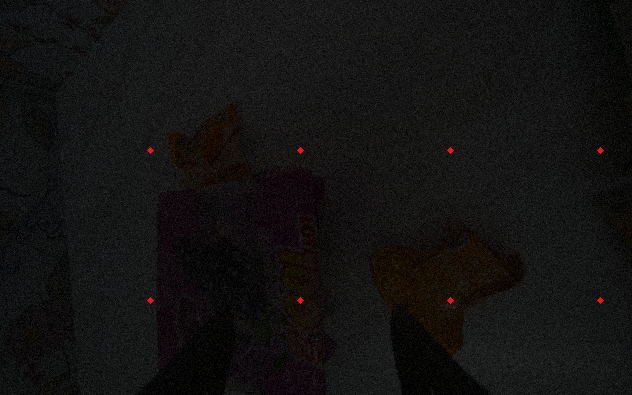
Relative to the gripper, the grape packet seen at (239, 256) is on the left.
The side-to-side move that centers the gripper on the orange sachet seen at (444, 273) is 8.2 centimetres to the right.
